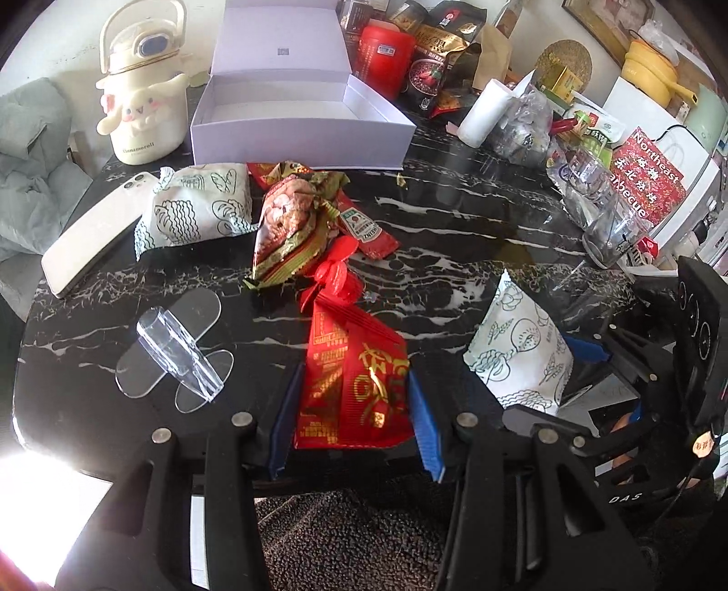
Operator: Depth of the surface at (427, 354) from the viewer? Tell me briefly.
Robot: Maybe 17.7 cm.
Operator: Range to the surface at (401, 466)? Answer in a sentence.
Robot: It's 13.5 cm away.
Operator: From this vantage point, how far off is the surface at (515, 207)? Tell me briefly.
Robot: 32.9 cm from the camera.
